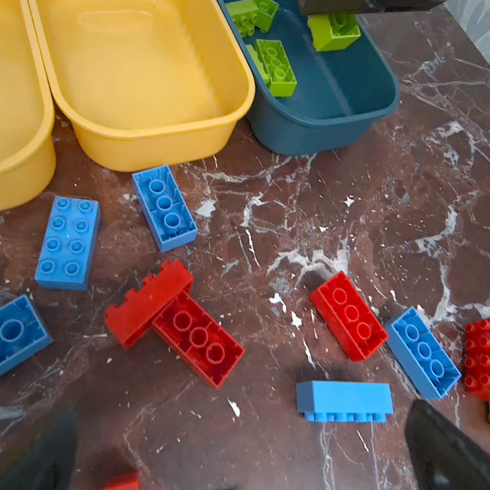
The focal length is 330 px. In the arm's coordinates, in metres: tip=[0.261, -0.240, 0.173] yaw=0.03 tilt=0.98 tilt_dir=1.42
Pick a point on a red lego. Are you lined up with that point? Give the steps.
Red lego: at (353, 323)
Spot straight below the gripper: (177, 424)
Error right in the image ≈ 0.139 m
Error up in the image ≈ 0.070 m
Image right, in the arm's axes = (cos(yaw), sin(yaw)) = (cos(0.03), sin(0.03)) = (1.000, 0.030)
Image up, in the arm's axes = (-sin(yaw), cos(yaw)) = (-0.030, 1.000)
Move = error right × image right + error up × image up = 0.139 × (1.000, 0.030) + 0.070 × (-0.030, 1.000) = (0.137, 0.074) m
New position = tip + move = (0.261, -0.240) + (0.137, 0.074) = (0.398, -0.166) m
Length of the move = √(0.137² + 0.074²) = 0.156 m
Lined up (within 0.02 m)? 0.156 ≥ 0.02, so no
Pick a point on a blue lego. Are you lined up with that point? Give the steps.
Blue lego: at (418, 351)
Spot straight below the gripper: (177, 424)
Error right in the image ≈ 0.195 m
Error up in the image ≈ 0.049 m
Image right, in the arm's axes = (cos(yaw), sin(yaw)) = (cos(0.03), sin(0.03)) = (1.000, 0.030)
Image up, in the arm's axes = (-sin(yaw), cos(yaw)) = (-0.030, 1.000)
Move = error right × image right + error up × image up = 0.195 × (1.000, 0.030) + 0.049 × (-0.030, 1.000) = (0.194, 0.055) m
New position = tip + move = (0.261, -0.240) + (0.194, 0.055) = (0.455, -0.185) m
Length of the move = √(0.194² + 0.055²) = 0.202 m
Lined up (within 0.02 m)? 0.202 ≥ 0.02, so no
